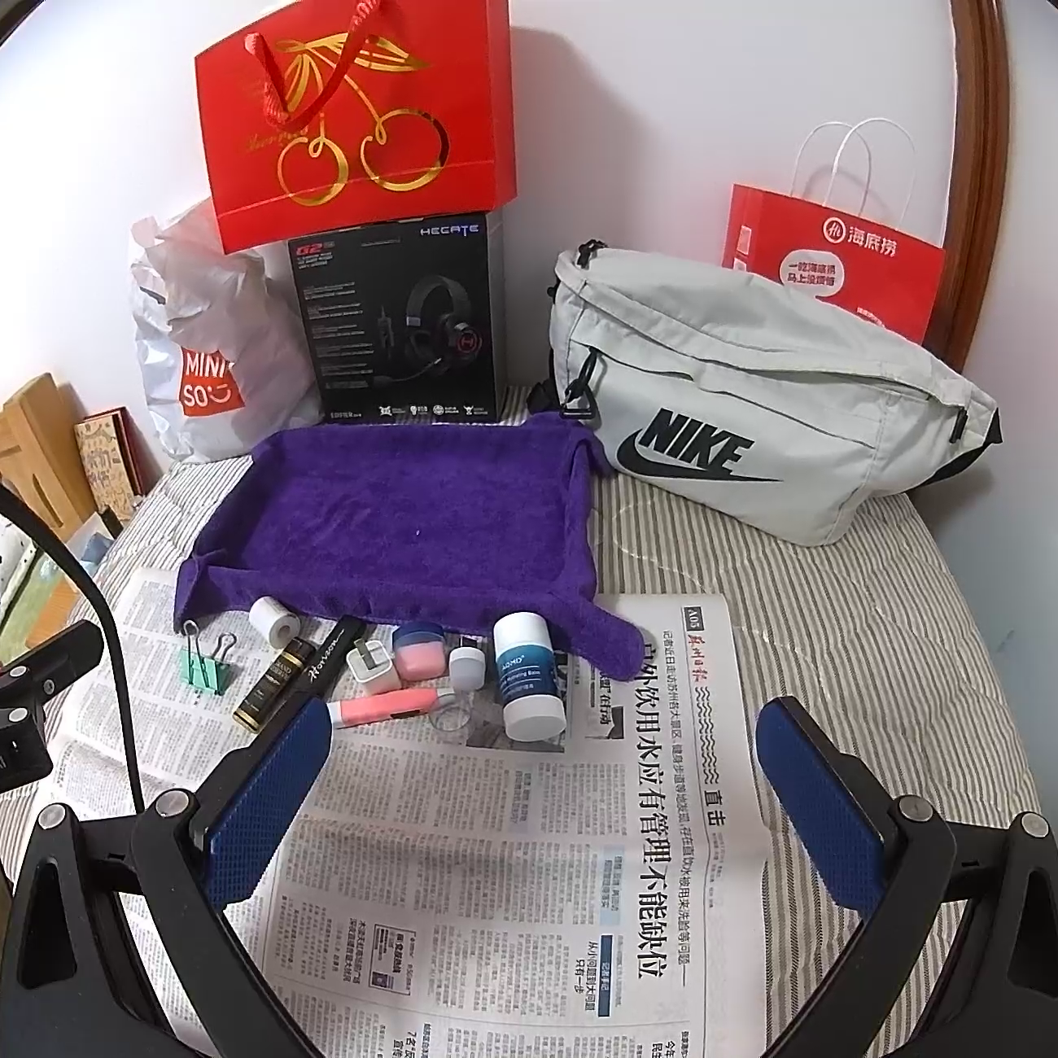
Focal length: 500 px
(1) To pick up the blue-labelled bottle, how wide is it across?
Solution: 3.5 cm.
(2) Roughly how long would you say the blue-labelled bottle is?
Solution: 8.1 cm.
